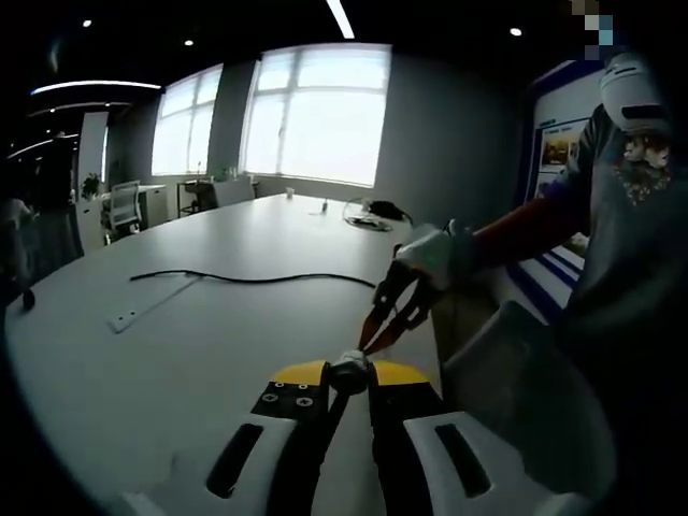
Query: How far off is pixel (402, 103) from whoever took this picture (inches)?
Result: 75.9 in
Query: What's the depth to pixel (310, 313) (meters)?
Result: 0.453 m
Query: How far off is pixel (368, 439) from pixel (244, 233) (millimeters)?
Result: 843 mm
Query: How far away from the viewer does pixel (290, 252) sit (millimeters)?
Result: 740 mm
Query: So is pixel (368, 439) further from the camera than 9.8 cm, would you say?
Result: yes
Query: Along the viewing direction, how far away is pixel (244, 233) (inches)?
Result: 33.7 in
